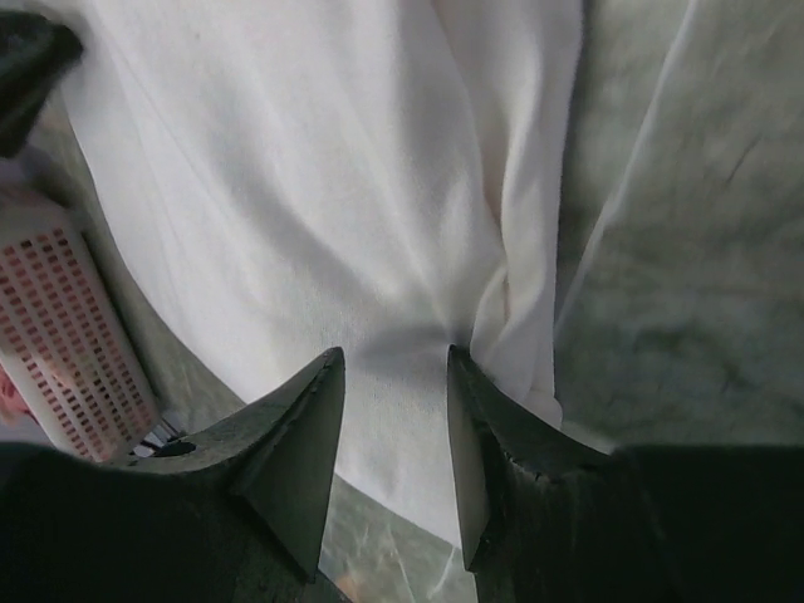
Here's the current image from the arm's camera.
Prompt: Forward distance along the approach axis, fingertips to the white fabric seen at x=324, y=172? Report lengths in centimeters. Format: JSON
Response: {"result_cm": 4.5}

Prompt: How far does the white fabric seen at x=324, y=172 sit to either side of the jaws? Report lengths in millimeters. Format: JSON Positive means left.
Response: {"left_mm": 22}

